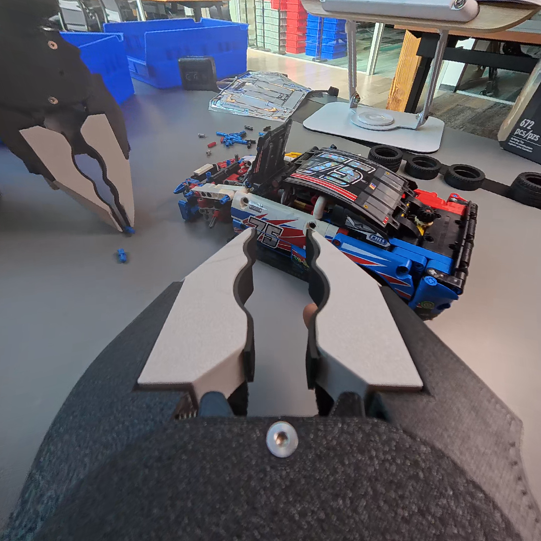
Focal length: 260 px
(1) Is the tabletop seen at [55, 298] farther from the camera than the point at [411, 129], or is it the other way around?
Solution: The point at [411, 129]
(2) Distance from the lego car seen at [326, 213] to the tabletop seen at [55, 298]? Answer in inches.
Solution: Approx. 8.8 in
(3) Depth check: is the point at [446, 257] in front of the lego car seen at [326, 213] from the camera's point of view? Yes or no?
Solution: Yes
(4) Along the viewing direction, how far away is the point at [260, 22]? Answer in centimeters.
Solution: Approx. 427.5 cm
